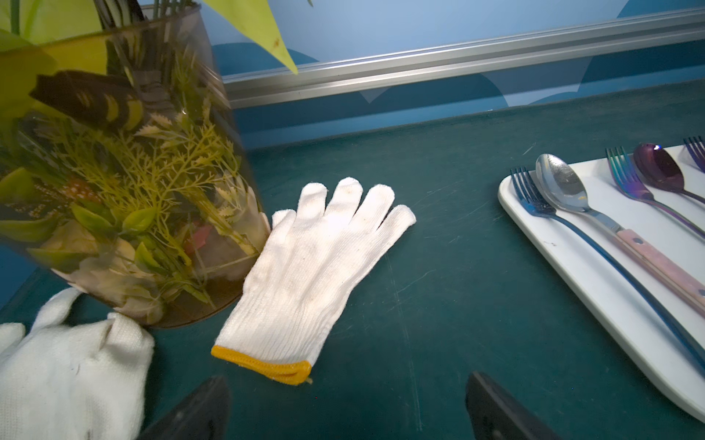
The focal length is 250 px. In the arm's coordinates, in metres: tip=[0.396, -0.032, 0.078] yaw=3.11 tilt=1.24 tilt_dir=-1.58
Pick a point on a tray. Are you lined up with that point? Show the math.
Tray: pixel (571, 278)
Going straight down, the gripper lands at: (359, 412)
Error right in the image ≈ 0.166 m
Error up in the image ≈ 0.075 m
Image right, in the arm's axes = (cos(yaw), sin(yaw)) = (cos(3.11), sin(3.11)) = (-1.000, 0.032)
Image up, in the arm's axes = (-sin(yaw), cos(yaw)) = (-0.032, -1.000)
Move = error right × image right + error up × image up = 0.166 × (-1.000, 0.032) + 0.075 × (-0.032, -1.000) = (-0.168, -0.070) m
Target = tip + move = (0.396, -0.032) + (-0.168, -0.070) = (0.228, -0.102) m
Distance to move = √((-0.168)² + (-0.070)²) = 0.182 m
Lined up (within 0.02 m)? 0.182 ≥ 0.02, so no
